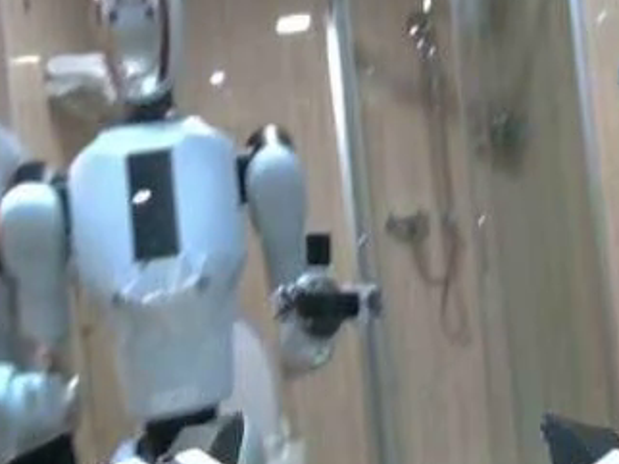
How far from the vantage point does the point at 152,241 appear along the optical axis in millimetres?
1104

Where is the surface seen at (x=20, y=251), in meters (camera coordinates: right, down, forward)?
(-0.507, 0.024, 1.140)

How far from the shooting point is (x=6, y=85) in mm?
1978

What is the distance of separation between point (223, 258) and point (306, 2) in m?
1.711

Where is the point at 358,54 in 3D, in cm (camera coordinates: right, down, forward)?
(20.5, -55.8, 260.3)

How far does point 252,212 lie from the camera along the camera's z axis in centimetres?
121.1

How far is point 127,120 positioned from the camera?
44.41 inches

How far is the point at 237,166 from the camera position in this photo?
119.4cm

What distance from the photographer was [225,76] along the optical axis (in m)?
2.670

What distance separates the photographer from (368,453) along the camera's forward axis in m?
2.560

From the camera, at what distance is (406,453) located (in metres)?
2.550

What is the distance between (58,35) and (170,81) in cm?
148.7

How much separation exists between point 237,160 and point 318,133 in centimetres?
145.8

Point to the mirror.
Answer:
[510, 139]

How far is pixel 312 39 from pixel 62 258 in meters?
1.679
